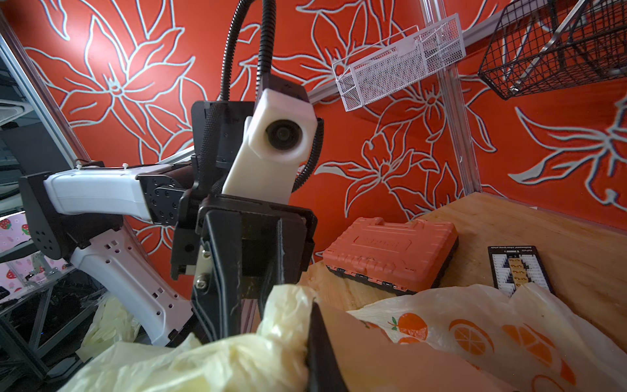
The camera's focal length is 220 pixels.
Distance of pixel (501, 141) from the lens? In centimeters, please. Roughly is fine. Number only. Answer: 56
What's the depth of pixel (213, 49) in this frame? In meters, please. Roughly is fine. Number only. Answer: 0.58
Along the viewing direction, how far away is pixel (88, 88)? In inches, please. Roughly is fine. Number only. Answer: 23
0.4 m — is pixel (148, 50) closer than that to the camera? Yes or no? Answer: no
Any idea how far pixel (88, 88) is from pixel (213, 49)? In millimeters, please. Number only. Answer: 348
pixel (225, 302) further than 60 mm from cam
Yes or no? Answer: yes
